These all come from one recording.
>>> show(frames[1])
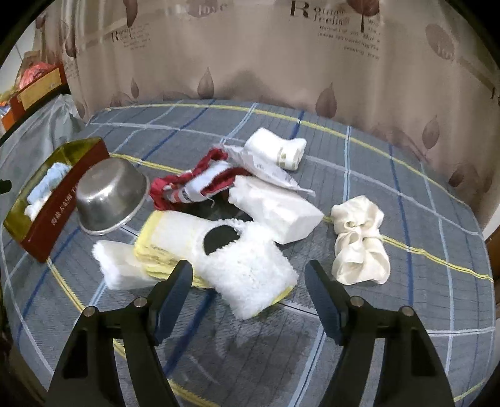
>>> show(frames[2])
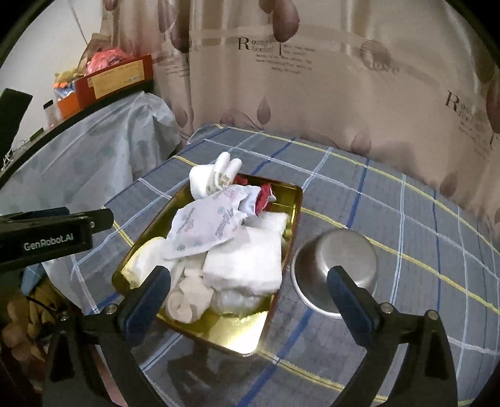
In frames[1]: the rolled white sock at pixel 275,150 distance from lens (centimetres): 25.5
